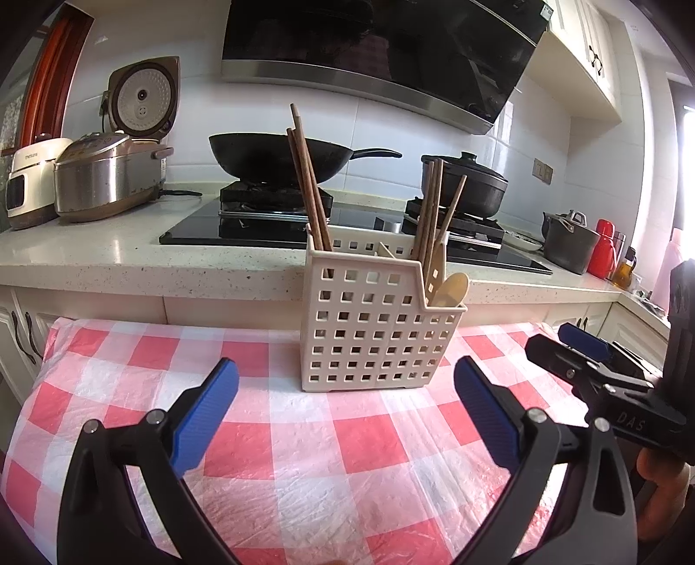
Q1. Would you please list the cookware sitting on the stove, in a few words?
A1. Black wok, dark lidded pot

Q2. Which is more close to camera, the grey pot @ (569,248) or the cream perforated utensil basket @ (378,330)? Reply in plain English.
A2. The cream perforated utensil basket is in front.

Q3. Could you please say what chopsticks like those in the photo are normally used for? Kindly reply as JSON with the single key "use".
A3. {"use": "picking up and eating food"}

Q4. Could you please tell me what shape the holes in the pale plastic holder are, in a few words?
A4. Roughly square

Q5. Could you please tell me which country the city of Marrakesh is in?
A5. Marrakesh is in Morocco.

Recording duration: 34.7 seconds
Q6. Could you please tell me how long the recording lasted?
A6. The recording lasted 34.7 seconds.

